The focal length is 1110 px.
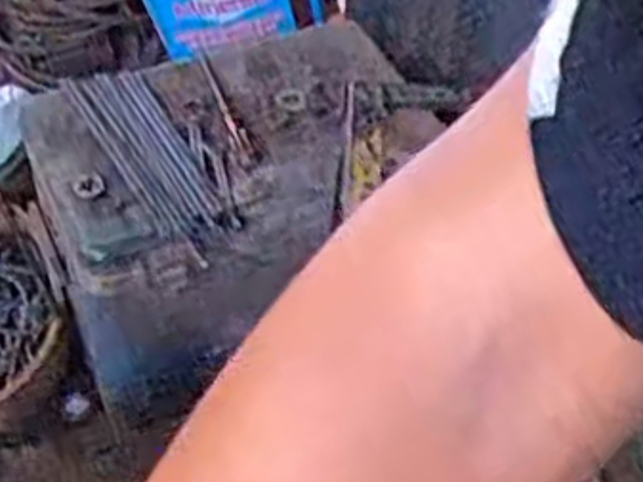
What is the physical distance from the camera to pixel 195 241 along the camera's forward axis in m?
1.27

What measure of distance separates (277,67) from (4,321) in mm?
490

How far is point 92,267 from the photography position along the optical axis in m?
1.27

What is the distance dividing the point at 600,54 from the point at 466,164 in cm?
4.5

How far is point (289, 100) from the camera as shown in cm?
143.1

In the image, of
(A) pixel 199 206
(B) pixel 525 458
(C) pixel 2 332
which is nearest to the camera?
(B) pixel 525 458

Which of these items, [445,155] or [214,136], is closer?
[445,155]

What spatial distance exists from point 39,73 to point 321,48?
0.84 metres

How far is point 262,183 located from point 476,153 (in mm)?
1074

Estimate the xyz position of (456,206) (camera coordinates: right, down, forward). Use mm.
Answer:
(31, -8, 255)

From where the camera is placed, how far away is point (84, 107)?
138.7cm

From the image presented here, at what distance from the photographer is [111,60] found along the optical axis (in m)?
2.17

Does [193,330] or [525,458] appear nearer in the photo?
[525,458]

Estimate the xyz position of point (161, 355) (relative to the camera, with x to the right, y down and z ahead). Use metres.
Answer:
(-0.206, 0.147, 1.418)

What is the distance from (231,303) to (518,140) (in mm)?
1134

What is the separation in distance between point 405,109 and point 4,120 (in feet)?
2.51

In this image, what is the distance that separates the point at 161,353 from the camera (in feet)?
4.64

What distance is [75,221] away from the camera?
1270 millimetres

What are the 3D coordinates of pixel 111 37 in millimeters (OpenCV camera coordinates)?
(-405, -395, 2127)

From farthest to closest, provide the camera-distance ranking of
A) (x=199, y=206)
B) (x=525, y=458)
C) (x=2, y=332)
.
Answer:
(x=2, y=332), (x=199, y=206), (x=525, y=458)

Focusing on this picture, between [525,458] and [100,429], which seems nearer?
[525,458]

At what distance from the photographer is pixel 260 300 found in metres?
1.38

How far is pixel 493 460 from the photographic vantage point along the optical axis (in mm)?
249
